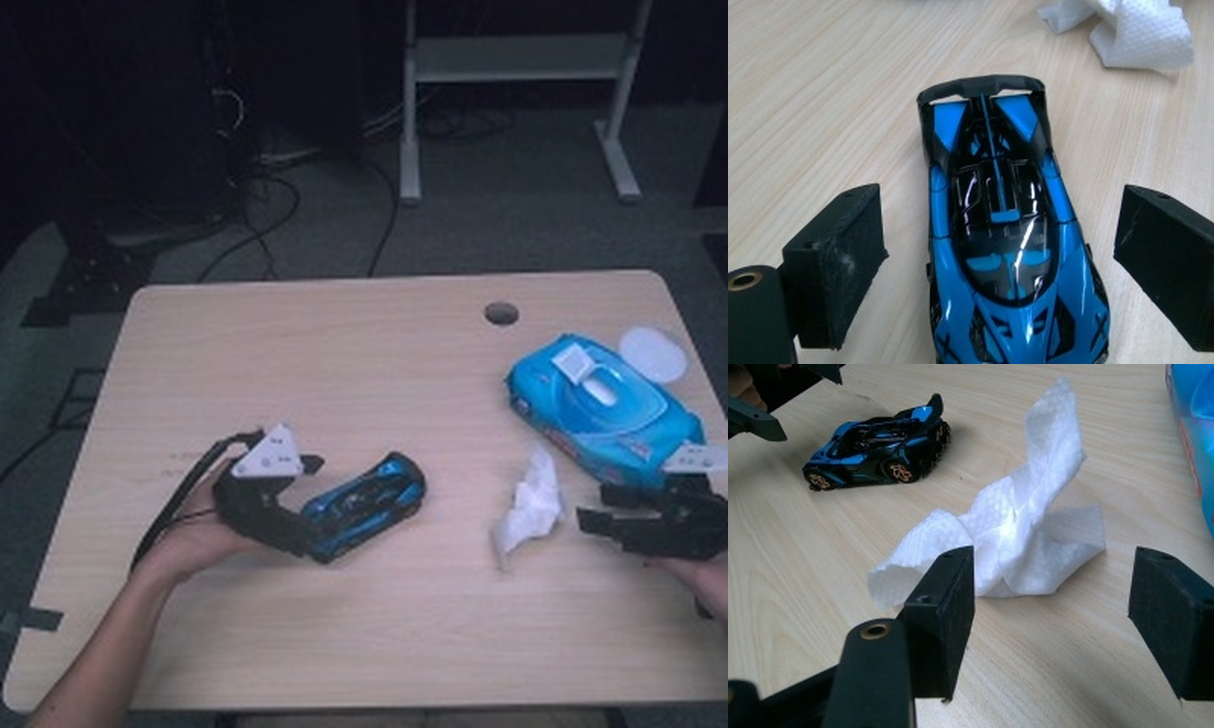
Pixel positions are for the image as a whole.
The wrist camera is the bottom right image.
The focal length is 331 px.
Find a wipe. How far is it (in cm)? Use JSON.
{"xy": [1016, 531], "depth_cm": 14.2}
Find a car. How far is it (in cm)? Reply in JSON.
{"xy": [877, 443], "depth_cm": 25.4}
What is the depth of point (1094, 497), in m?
0.187
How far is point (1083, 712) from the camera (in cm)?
12.3
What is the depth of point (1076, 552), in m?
0.148
